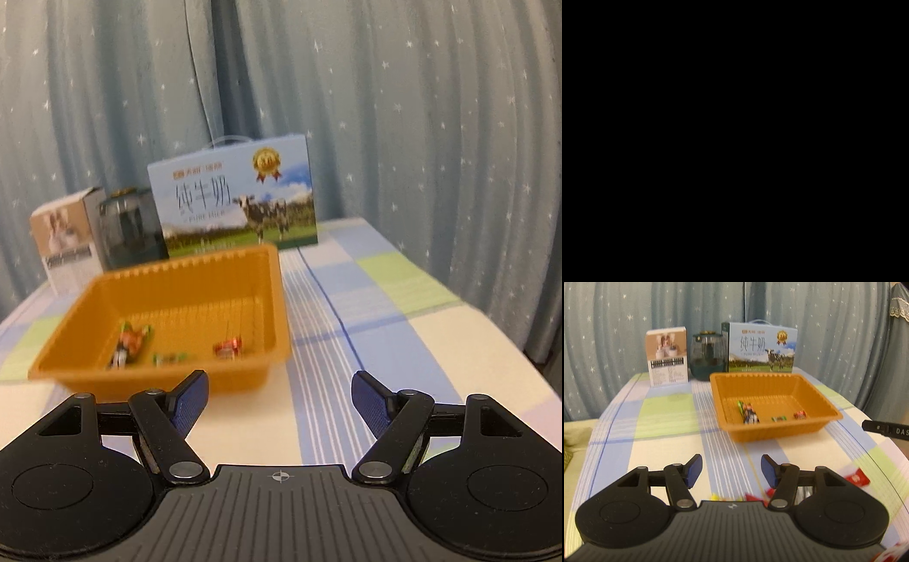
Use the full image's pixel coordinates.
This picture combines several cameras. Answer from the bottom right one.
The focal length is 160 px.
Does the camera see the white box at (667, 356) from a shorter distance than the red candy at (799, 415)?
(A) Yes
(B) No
B
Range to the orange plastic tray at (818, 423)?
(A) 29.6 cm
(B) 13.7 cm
A
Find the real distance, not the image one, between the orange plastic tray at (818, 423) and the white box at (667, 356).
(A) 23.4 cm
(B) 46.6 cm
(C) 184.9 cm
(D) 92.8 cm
B
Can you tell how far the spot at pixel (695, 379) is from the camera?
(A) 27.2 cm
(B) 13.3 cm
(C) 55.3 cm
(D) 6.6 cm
C
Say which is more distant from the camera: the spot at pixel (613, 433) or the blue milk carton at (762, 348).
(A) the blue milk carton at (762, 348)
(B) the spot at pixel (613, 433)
A
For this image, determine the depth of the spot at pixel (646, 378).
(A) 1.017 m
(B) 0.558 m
B
